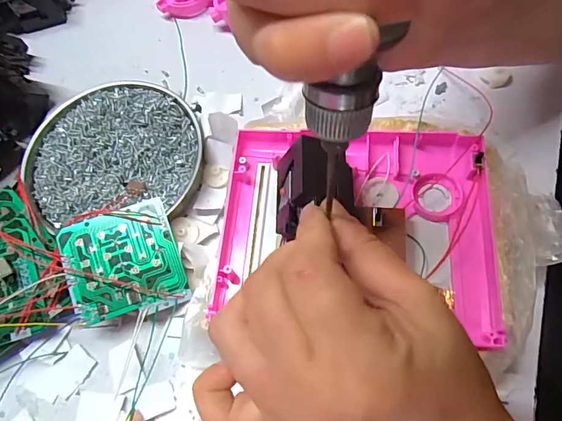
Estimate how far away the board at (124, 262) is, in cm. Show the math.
Edges: (67, 283), (179, 250)
Physical size ≈ 7.8 cm
Size in the image = √((179 - 67)² + (283 - 250)²) = 117 px
Focal length ≈ 420 px
Depth = focal length · physical size / size in the image = 420 · 7.8 / 117 = 28.0 cm
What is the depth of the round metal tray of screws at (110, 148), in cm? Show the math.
Edges: (22, 157), (203, 157)
Physical size ≈ 14.1 cm
Size in the image = 203 - 22 = 181 px
Depth = focal length · physical size / size in the image = 420 · 14.1 / 181 = 32.7 cm
